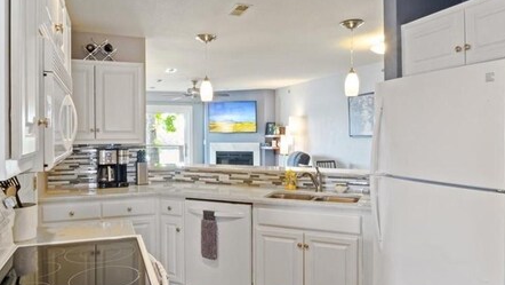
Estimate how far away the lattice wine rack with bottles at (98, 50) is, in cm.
380.9
